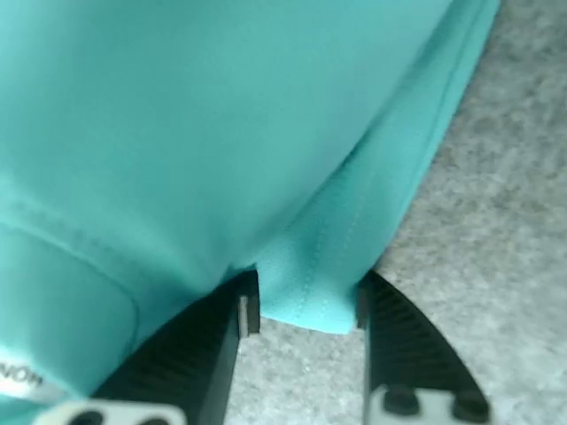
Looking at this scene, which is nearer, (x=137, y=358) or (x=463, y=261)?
(x=137, y=358)

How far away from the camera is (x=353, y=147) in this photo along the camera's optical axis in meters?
0.102

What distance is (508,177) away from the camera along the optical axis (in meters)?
0.103

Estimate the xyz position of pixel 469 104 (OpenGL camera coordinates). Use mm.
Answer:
(45, 26, -96)

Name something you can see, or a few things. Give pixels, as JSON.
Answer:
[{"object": "shirt", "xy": [177, 134]}]

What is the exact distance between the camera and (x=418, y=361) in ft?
0.287

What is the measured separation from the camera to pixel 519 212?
10.7 centimetres

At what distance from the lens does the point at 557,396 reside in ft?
0.429

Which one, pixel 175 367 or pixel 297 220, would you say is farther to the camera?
pixel 297 220

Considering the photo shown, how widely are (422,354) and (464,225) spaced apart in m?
0.039

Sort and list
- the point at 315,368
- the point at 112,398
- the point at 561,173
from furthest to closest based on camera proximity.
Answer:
the point at 315,368, the point at 561,173, the point at 112,398

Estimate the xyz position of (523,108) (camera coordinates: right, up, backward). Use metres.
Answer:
(0.058, 0.025, -0.096)

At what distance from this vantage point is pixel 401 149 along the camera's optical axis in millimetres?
101

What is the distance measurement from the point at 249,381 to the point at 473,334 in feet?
0.235

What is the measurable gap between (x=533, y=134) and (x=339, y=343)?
0.257 ft

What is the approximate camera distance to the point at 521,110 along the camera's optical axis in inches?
3.77

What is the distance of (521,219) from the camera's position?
0.353 feet

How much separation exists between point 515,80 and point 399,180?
0.034 metres
